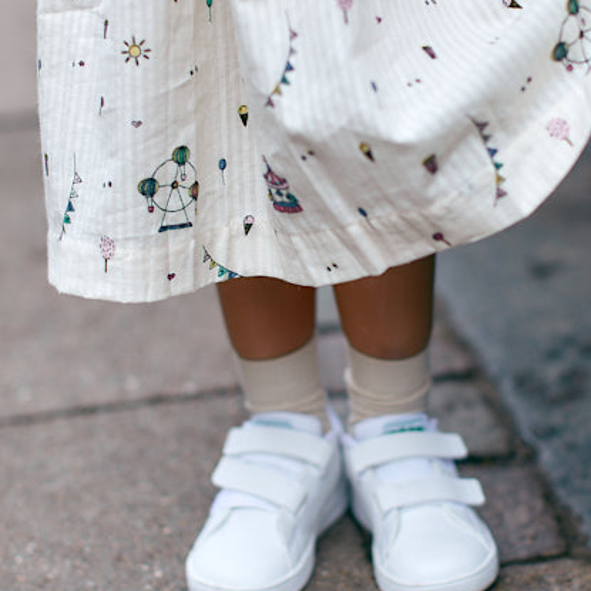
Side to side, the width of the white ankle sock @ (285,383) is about five centimetres.
